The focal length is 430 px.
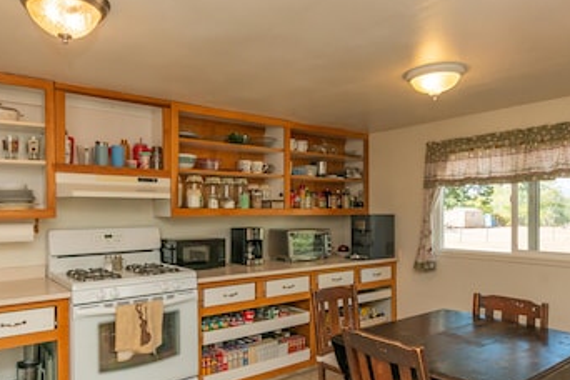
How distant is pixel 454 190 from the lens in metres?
4.20

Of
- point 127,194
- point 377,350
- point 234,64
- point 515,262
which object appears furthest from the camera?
point 515,262

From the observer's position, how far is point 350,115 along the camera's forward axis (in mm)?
3977

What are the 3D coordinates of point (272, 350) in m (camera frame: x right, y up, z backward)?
(-0.12, -1.32, -3.46)

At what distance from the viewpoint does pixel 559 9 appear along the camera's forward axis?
1.96m

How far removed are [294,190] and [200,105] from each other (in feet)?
4.70

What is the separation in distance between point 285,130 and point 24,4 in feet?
8.66

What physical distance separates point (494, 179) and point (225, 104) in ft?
7.56

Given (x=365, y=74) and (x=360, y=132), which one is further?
(x=360, y=132)

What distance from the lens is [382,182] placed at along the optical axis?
4680 mm

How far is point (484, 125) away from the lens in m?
3.86

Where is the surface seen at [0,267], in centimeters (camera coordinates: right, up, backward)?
(-193, -53, -275)

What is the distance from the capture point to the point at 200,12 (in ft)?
6.22

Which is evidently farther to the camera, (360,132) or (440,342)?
(360,132)

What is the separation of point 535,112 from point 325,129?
177 cm

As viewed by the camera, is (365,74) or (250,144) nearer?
(365,74)

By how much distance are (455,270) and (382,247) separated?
0.69 metres

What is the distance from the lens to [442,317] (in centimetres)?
277

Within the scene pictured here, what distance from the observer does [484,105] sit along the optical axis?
11.9 feet

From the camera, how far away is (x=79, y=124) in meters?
3.08

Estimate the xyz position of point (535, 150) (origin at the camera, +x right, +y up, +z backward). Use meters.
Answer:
(1.93, 0.29, -3.53)

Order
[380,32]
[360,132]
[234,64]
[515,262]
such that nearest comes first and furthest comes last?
[380,32] → [234,64] → [515,262] → [360,132]

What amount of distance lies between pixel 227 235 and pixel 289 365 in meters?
1.27
